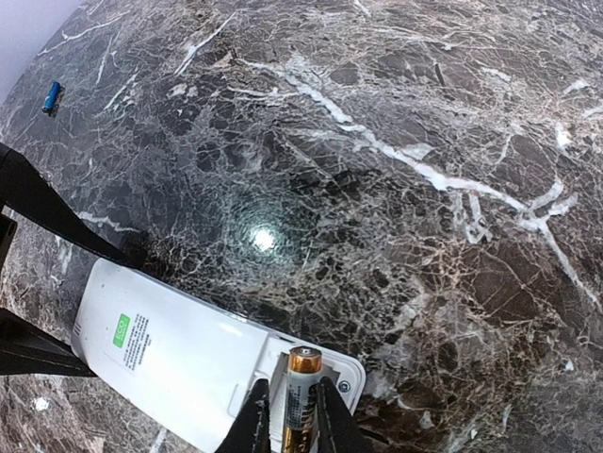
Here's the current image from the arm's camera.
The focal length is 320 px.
### Horizontally speaking, is the blue battery @ <53, 94> right of the tool tip?
No.

### How far must I translate sideways so my jaws align with the grey-and-gold battery @ <304, 359>, in cm?
0.3 right

### what depth is the blue battery @ <53, 94> at
(in cm)
26.5

